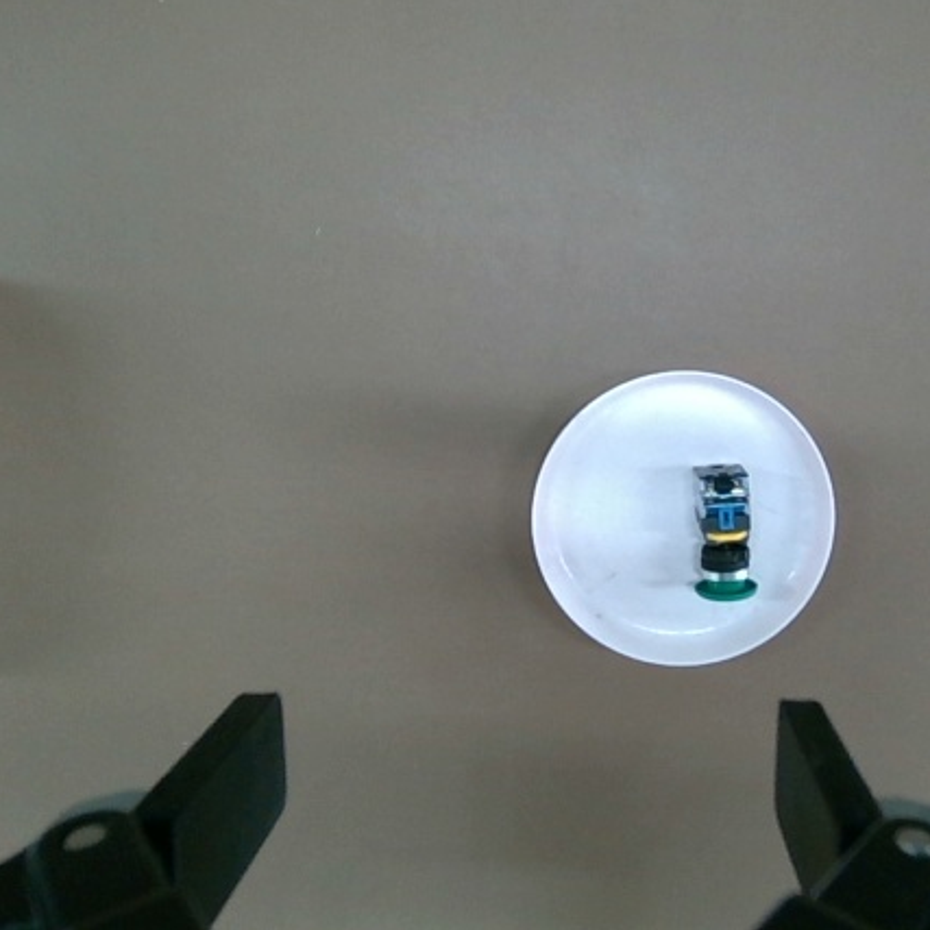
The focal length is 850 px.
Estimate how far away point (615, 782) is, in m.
0.559
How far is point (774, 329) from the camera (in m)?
0.519
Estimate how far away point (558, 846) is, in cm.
56.5
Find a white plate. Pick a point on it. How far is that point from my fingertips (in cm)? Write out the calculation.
Where the fingertips would meet: at (537, 719), depth ≈ 16.4 cm
White plate: at (615, 528), depth ≈ 53.0 cm
Ahead = object depth - fingertip depth = 53.0 - 16.4 = 36.6 cm
Right of the fingertips ≈ 2.4 cm
Down from the fingertips ≈ 1.2 cm
Straight-line distance = √(ahead² + right² + down²) = √(36.6² + 2.4² + 1.2²) = 36.7 cm
